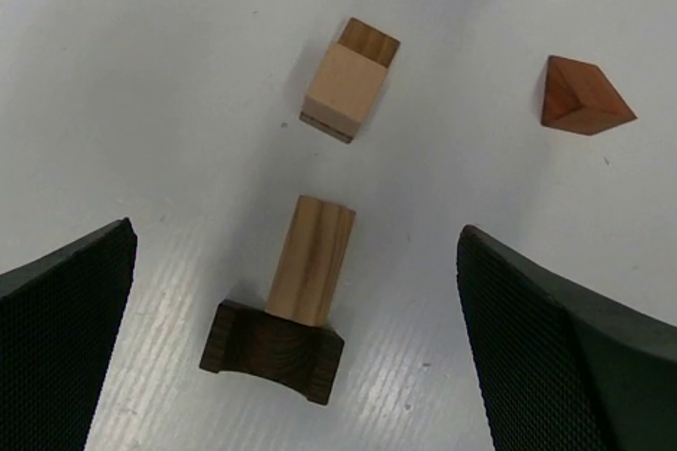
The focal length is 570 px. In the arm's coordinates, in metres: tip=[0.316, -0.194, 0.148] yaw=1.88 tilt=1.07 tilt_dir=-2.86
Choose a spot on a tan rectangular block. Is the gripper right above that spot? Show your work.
Tan rectangular block: at (313, 260)
Going straight down, the gripper lands at: (287, 251)
Gap right in the picture ≈ 0.012 m
Gap up in the picture ≈ -0.004 m
Picture right, in the arm's axes = (cos(yaw), sin(yaw)) = (cos(1.88), sin(1.88)) = (-0.304, 0.953)
Picture up, in the arm's axes = (-sin(yaw), cos(yaw)) = (-0.953, -0.304)
Move = gap right × picture right + gap up × picture up = 0.012 × (-0.304, 0.953) + (-0.004) × (-0.953, -0.304) = (0.000, 0.013) m
Goal = tip + move = (0.316, -0.194) + (0.000, 0.013) = (0.316, -0.181) m
Length of the move = √(0.000² + 0.013²) = 0.013 m
Lined up (within 0.02 m)? 0.013 < 0.02, so yes
